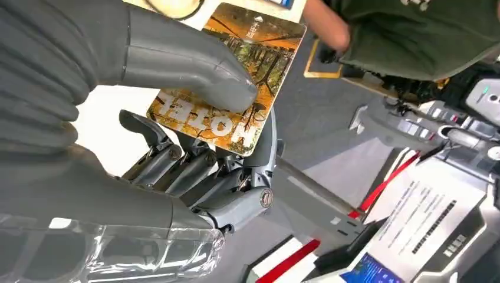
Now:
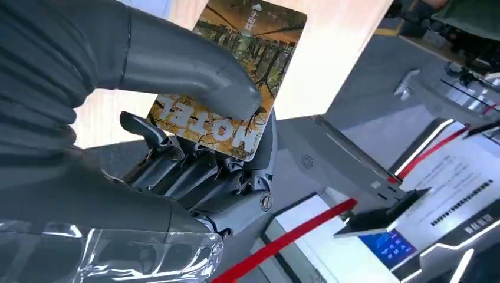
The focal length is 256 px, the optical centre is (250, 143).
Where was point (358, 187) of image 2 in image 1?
[317, 226]
